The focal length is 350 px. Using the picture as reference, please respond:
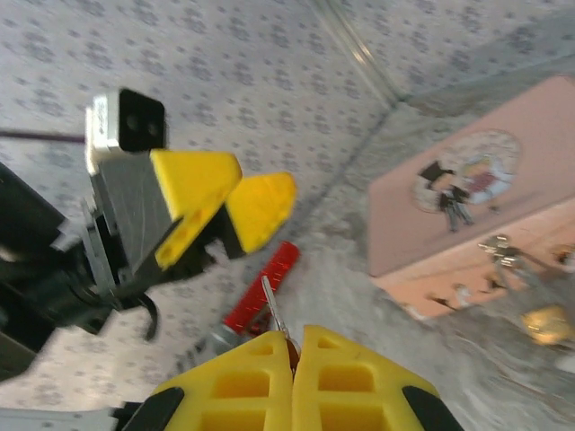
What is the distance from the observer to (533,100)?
361 mm

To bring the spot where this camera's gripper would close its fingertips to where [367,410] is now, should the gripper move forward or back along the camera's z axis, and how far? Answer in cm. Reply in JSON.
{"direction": "back", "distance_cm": 3.5}

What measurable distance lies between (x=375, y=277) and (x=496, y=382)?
0.436ft

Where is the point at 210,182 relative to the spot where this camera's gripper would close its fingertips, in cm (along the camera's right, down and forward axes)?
(-3.7, -5.1, 7.0)

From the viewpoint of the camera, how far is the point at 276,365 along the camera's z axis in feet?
0.236

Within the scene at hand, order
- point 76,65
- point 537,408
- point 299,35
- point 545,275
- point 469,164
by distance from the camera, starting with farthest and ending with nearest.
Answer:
1. point 299,35
2. point 76,65
3. point 469,164
4. point 545,275
5. point 537,408

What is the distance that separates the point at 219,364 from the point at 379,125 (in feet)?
2.822

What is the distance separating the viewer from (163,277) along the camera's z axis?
200 millimetres

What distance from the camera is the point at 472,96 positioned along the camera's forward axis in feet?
2.011

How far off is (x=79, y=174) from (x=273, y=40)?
0.459 meters

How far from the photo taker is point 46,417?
0.386 metres

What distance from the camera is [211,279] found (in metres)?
0.730

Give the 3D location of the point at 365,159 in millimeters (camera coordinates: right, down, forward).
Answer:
(162, -120, 742)

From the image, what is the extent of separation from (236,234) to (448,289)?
0.733 ft

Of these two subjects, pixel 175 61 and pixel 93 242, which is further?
pixel 175 61

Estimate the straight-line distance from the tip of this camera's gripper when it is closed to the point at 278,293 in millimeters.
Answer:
550

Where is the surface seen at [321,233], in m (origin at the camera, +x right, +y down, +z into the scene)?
(0.061, 0.032, 0.666)

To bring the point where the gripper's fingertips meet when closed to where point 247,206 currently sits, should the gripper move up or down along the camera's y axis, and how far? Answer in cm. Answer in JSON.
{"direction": "up", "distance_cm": 4.2}

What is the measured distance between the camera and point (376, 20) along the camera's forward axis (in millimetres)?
714

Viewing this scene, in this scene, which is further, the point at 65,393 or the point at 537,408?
the point at 65,393

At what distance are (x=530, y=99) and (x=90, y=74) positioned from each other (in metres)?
0.653

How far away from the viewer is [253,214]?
0.247m

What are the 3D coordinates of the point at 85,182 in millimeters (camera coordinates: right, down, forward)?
(-359, -59, 616)

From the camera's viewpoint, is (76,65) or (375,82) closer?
(76,65)

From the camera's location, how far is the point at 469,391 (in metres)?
0.303

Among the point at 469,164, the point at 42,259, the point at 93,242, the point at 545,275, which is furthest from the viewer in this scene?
the point at 469,164

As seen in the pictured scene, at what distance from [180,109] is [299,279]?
0.392m
